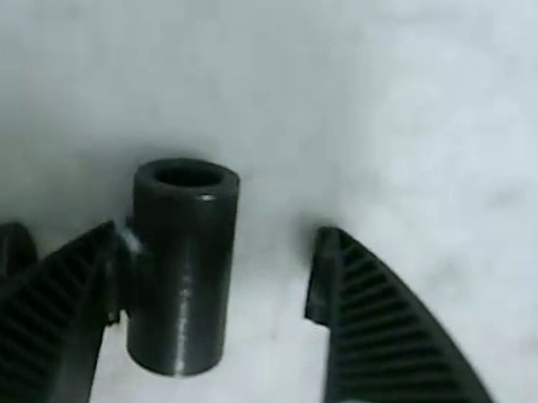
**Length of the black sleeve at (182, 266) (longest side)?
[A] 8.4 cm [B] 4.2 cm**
B

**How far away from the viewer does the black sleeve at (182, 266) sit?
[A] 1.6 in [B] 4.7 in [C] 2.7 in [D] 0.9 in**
B

